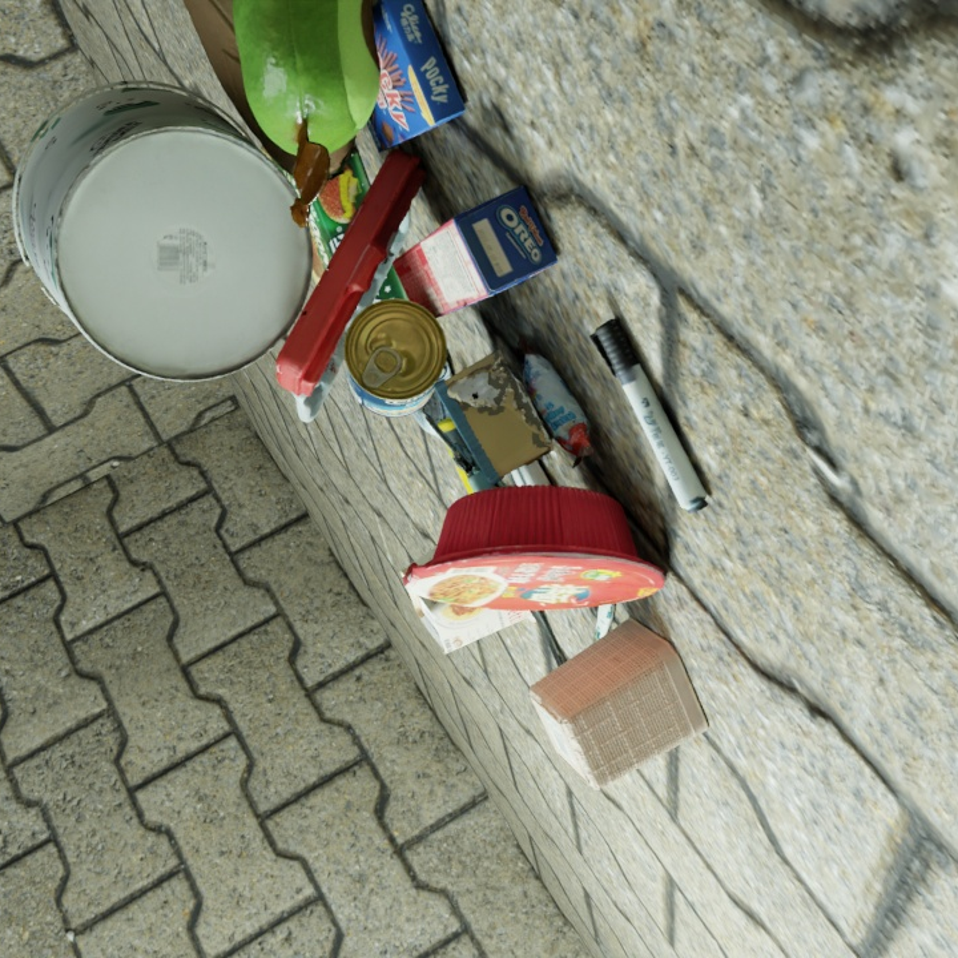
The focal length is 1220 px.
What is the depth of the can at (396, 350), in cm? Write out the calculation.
Opposite edges: (396, 299), (396, 416)
Physical size ≈ 9.1 cm
Size in the image = 416 − 299 = 117 px
Depth = focal length × physical size ÷ size in the image = 1220 × 9.1 ÷ 117 = 94.9 cm
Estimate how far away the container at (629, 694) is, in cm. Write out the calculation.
Opposite edges: (549, 738), (681, 660)
Physical size ≈ 12.8 cm
Size in the image = √((681 − 549)² + (738 − 660)²) = 153 px
Depth = focal length × physical size ÷ size in the image = 1220 × 12.8 ÷ 153 = 102.1 cm
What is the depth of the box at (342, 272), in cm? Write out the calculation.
Opposite edges: (407, 152), (292, 395)
Physical size ≈ 21.4 cm
Size in the image = √((407 − 292)² + (395 − 152)²) = 269 px
Depth = focal length × physical size ÷ size in the image = 1220 × 21.4 ÷ 269 = 97.1 cm
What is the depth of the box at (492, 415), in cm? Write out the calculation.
Opposite edges: (471, 364), (534, 465)
Physical size ≈ 9.2 cm
Size in the image = √((534 − 471)² + (465 − 364)²) = 119 px
Depth = focal length × physical size ÷ size in the image = 1220 × 9.2 ÷ 119 = 94.3 cm
